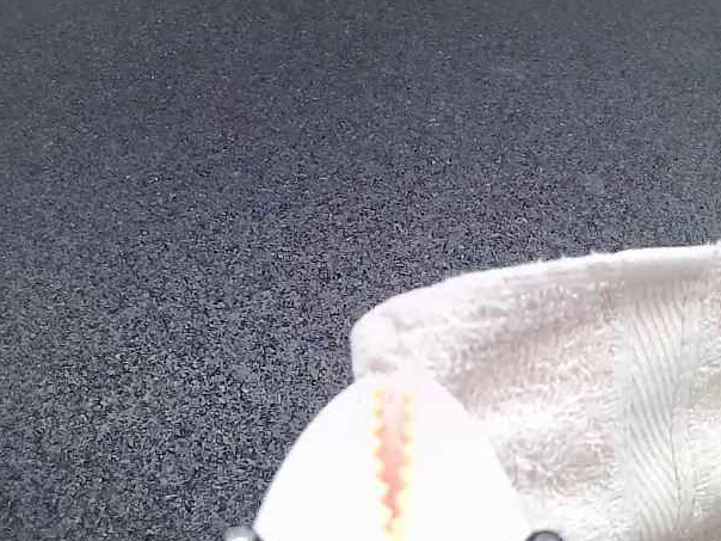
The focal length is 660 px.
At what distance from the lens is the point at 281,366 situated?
24.6 cm

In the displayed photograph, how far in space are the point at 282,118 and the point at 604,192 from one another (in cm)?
16.7

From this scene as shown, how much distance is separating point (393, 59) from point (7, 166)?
22.8 cm

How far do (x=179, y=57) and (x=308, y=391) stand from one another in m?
0.221

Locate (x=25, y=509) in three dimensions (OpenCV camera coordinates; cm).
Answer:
(-13.0, 8.9, 20.1)

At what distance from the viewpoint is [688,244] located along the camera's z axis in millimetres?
291

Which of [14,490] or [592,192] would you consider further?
[592,192]

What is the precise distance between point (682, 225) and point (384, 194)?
0.504ft

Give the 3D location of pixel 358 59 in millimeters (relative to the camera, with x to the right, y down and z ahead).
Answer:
(-2, -120, 357)

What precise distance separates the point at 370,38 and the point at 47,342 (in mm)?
251

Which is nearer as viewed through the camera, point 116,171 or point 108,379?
point 108,379

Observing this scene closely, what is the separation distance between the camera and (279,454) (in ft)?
0.740

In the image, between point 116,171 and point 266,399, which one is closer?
point 266,399

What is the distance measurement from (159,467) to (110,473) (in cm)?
2.0

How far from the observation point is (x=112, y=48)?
14.13 inches

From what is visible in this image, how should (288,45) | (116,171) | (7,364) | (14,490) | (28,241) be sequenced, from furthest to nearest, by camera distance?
(288,45), (116,171), (28,241), (7,364), (14,490)

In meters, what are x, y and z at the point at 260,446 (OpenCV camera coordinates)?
(-0.036, 0.063, 0.227)

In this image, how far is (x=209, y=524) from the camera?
0.208m

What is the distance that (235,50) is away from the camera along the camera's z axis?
0.358 meters

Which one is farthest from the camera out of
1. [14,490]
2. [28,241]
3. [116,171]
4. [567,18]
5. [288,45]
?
[567,18]

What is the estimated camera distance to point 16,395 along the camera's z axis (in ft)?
0.746

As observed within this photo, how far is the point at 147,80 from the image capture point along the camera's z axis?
1.116 feet

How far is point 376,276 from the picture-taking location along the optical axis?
10.71 inches
